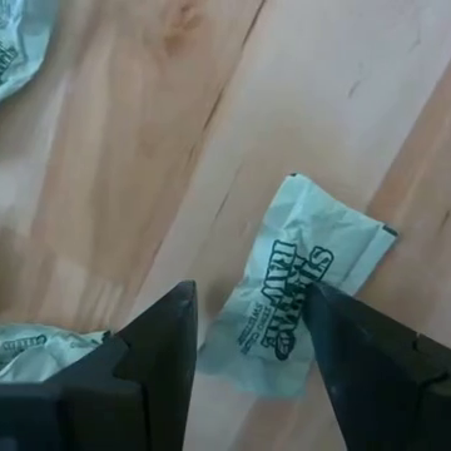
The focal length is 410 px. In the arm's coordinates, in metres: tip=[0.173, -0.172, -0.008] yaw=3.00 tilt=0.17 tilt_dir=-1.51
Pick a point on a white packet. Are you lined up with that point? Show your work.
White packet: at (320, 242)
Spot straight below the gripper: (256, 300)
Error right in the picture ≈ 0.016 m
Error up in the picture ≈ 0.017 m
Picture right, in the arm's axes = (cos(yaw), sin(yaw)) = (cos(3.00), sin(3.00)) = (-0.990, 0.141)
Picture up, in the arm's axes = (-sin(yaw), cos(yaw)) = (-0.141, -0.990)
Move = error right × picture right + error up × picture up = 0.016 × (-0.990, 0.141) + 0.017 × (-0.141, -0.990) = (-0.018, -0.015) m
Goal = tip + move = (0.173, -0.172) + (-0.018, -0.015) = (0.155, -0.187) m
Length of the move = √((-0.018)² + (-0.015)²) = 0.023 m
Lined up (within 0.02 m)? 0.023 ≥ 0.02, so no
